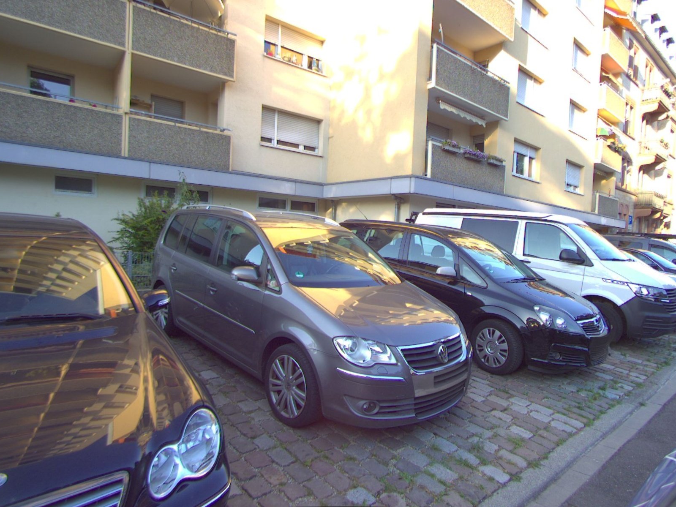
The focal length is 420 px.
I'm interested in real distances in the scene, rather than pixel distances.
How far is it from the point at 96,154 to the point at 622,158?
25714 mm

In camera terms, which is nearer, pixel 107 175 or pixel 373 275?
pixel 373 275

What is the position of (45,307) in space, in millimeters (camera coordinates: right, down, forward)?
(-1598, 283, 2312)

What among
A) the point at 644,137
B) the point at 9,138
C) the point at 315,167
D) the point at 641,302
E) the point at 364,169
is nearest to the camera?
the point at 641,302

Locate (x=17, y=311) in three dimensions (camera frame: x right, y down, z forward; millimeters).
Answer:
(-1743, 303, 2306)

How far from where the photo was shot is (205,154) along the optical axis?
1212cm

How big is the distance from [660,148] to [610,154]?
7.86m

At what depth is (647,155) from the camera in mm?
27312

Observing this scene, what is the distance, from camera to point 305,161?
47.7 ft

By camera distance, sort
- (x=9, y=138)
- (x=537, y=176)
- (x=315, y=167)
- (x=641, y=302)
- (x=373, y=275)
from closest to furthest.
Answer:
(x=373, y=275) → (x=641, y=302) → (x=9, y=138) → (x=315, y=167) → (x=537, y=176)

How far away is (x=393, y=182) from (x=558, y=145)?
11.1 m

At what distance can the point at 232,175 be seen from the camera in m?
12.3

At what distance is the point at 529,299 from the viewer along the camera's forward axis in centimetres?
466

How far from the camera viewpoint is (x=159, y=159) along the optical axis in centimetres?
1136

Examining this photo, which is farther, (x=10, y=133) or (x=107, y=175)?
(x=107, y=175)

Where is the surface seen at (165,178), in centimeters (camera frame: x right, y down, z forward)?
(-457, -193, 1118)

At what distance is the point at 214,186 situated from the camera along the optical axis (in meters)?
12.8

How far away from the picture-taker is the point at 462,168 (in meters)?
13.2

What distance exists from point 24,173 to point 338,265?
31.6 ft

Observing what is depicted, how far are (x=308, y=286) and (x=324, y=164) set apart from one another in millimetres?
12100

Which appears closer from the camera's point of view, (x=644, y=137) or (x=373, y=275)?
(x=373, y=275)

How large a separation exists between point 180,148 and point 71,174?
2711mm

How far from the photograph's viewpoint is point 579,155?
2030 centimetres
